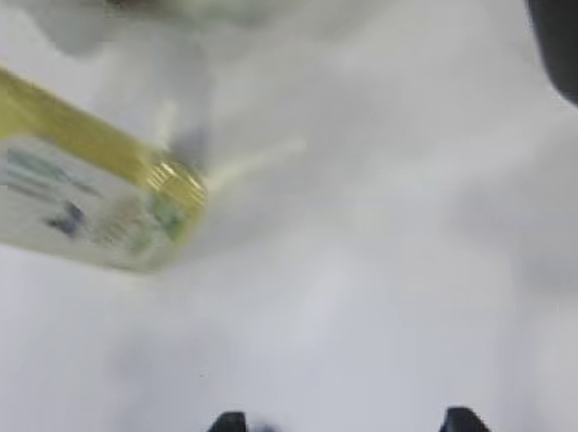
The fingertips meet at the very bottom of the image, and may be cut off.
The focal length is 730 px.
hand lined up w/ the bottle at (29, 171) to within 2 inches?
No
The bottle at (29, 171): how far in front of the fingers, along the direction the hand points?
16.7 centimeters
